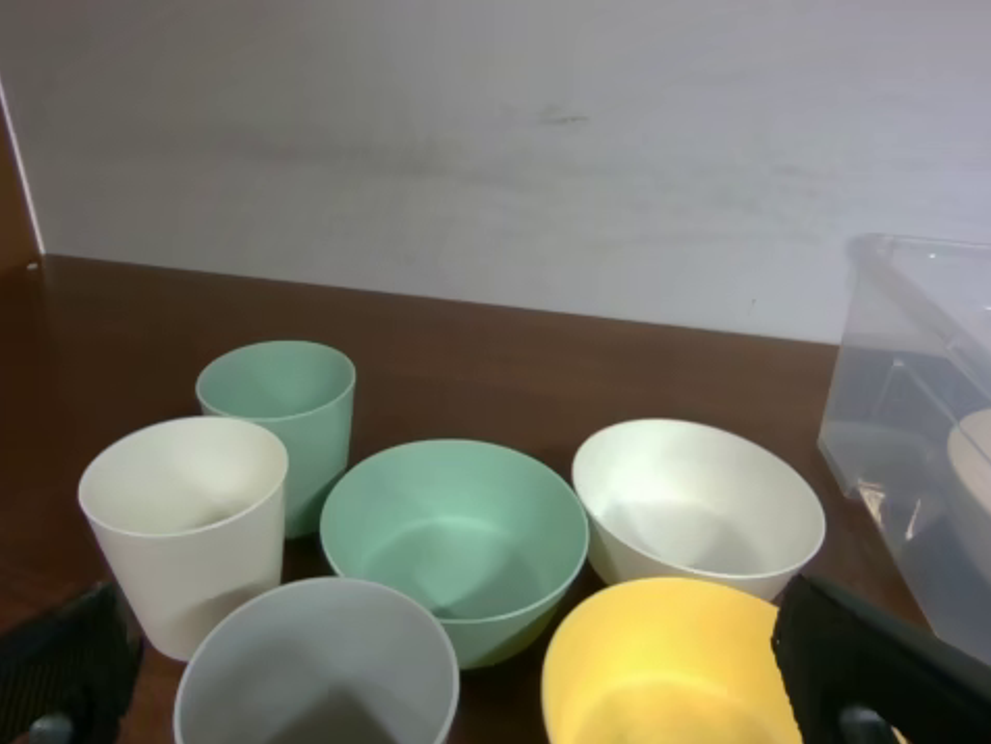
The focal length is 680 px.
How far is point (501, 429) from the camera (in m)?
0.458
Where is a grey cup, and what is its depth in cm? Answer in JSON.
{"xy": [320, 672], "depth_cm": 23.1}
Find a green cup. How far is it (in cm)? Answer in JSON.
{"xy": [453, 520], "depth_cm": 36.8}
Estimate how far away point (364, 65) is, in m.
0.565
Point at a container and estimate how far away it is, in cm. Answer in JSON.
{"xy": [971, 427], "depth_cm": 28.3}
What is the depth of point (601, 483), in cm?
37.3
